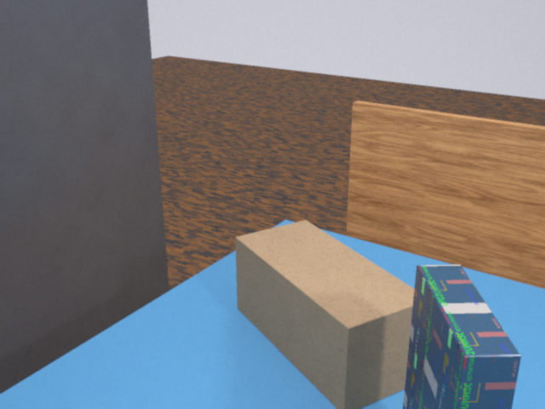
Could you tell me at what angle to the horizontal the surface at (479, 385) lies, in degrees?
90

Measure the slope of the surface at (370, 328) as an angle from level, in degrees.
90

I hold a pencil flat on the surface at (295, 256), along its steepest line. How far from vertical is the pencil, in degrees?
90

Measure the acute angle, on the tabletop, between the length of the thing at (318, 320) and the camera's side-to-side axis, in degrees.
60

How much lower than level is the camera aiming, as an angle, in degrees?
22

